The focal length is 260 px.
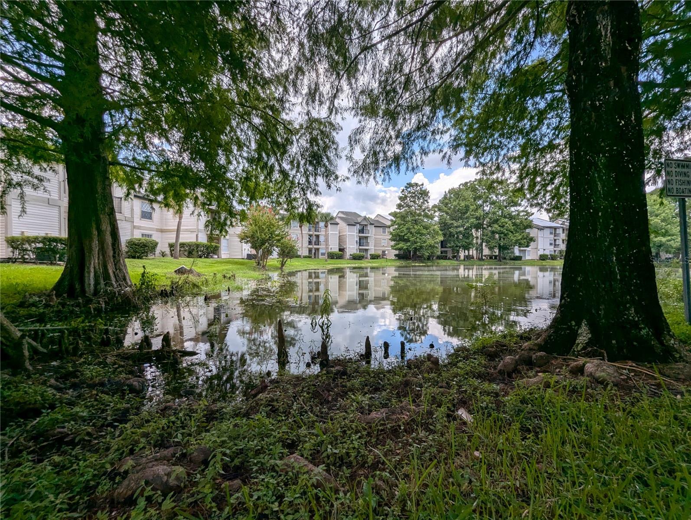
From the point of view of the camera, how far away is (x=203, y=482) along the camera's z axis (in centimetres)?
148

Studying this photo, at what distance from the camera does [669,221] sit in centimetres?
2711

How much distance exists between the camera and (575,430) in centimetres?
186

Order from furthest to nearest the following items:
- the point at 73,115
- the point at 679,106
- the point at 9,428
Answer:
1. the point at 679,106
2. the point at 73,115
3. the point at 9,428

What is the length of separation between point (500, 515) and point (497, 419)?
33.4 inches

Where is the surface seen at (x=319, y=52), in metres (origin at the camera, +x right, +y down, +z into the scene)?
(-0.41, -3.28, 4.13)

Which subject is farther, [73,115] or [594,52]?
[73,115]

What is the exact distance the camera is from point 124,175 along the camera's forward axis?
801 centimetres

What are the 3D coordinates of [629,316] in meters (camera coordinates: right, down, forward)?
(3.13, 0.62, 2.89)

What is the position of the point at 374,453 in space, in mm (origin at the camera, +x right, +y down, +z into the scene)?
(200, 1338, 1815)

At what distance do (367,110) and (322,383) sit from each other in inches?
187

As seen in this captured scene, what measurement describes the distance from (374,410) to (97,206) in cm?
838

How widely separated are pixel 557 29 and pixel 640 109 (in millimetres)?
3078

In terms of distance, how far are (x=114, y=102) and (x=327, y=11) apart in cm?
324

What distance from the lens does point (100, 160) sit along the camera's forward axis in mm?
6457

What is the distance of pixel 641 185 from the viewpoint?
9.51ft

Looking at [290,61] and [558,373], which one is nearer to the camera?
[558,373]

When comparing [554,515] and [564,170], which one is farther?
[564,170]

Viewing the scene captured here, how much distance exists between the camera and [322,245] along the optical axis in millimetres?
45094

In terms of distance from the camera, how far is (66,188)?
16.0m

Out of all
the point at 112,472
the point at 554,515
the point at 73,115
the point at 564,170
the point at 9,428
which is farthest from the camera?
the point at 564,170

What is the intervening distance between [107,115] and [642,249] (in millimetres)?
7783

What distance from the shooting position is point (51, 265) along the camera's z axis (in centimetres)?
1189
